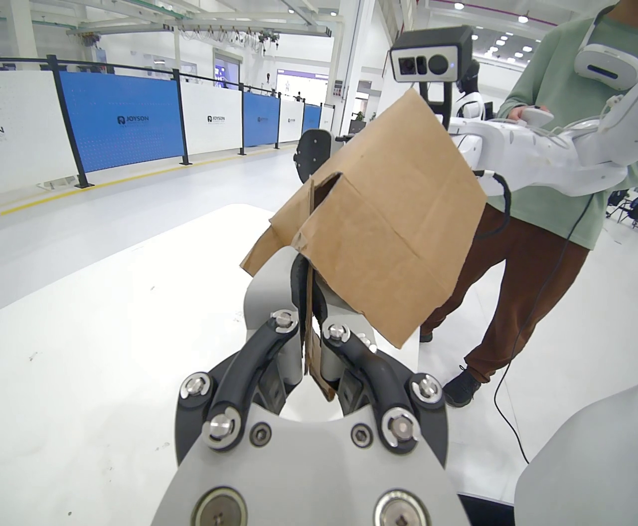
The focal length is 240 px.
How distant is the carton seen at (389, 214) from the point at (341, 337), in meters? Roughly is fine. 0.06 meters
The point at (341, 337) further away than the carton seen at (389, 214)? no
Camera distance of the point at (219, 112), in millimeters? 3551 millimeters
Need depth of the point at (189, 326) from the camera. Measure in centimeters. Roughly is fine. 36 centimeters
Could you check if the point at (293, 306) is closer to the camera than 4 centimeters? no
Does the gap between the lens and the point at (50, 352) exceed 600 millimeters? no
